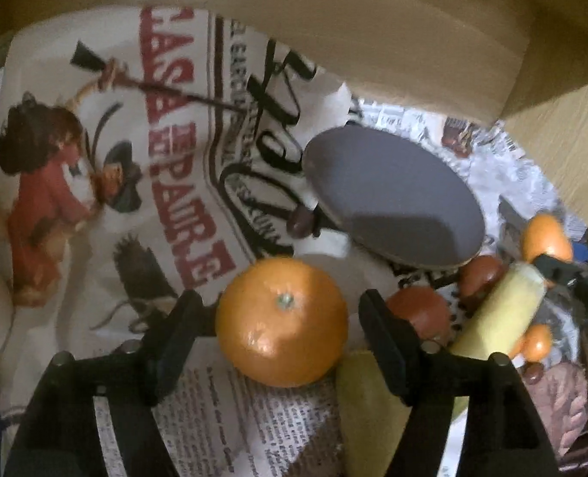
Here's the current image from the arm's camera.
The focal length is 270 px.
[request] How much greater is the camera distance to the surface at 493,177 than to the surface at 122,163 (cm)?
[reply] 16.9
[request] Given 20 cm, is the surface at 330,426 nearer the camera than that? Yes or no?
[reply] Yes.
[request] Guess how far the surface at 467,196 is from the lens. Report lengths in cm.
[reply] 24.4
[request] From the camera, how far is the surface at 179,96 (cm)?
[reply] 15.8
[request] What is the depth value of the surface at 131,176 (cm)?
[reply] 17.0
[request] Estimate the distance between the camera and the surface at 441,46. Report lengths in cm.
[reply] 25.7
